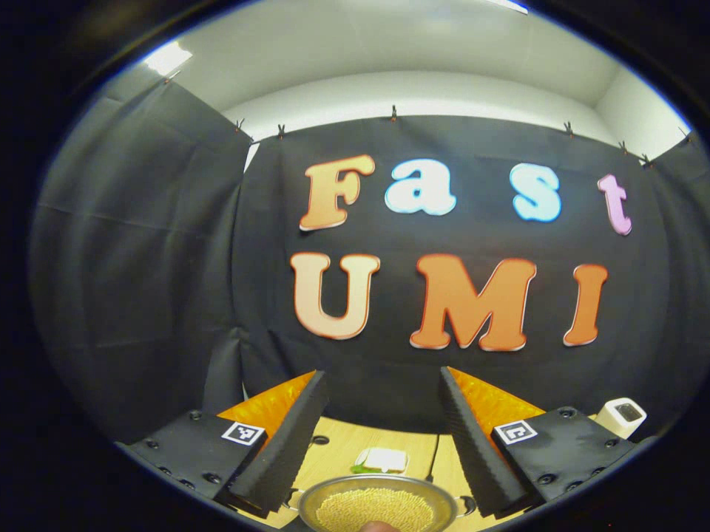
(1) Tell me how far into the scene the spot at pixel (546, 232) sits, measured from the camera.
[1] 501 mm
[2] 746 mm
[3] 1109 mm
Solution: [1]
(2) What distance separates the spot at pixel (511, 196) from the camera?
[1] 309 mm
[2] 1706 mm
[3] 546 mm
[4] 965 mm
Solution: [3]
(3) Estimate how far the spot at pixel (549, 253) lies from the spot at pixel (498, 216) in the physical scene.
[1] 192 mm
[2] 366 mm
Solution: [1]
(4) Work out how far the spot at pixel (532, 321) is from the camera's viewpoint.
[1] 120 mm
[2] 506 mm
[3] 1036 mm
[4] 247 mm
Solution: [2]
(5) Please report the distance between the lens and the spot at pixel (515, 292).
[1] 306 mm
[2] 1644 mm
[3] 939 mm
[4] 536 mm
Solution: [4]
(6) Roughly how far is the spot at pixel (515, 292) from the spot at pixel (532, 321) in the actual scene?
[1] 114 mm
[2] 250 mm
Solution: [1]
(7) Depth reading at the spot at pixel (562, 261)?
[1] 469 mm
[2] 219 mm
Solution: [1]
